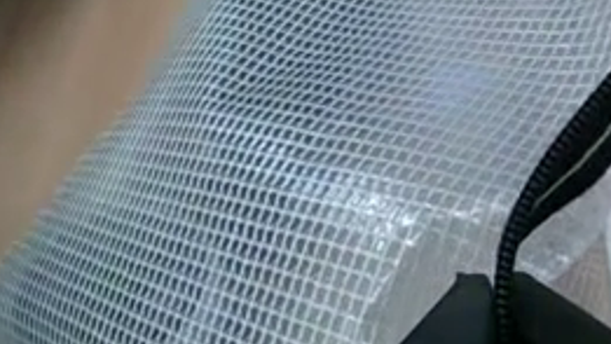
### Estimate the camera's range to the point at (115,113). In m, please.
0.304 metres

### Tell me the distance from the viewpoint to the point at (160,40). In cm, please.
30.8 centimetres

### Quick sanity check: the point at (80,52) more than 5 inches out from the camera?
yes

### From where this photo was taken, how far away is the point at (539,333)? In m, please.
0.079 metres

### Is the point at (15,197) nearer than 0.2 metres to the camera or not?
no

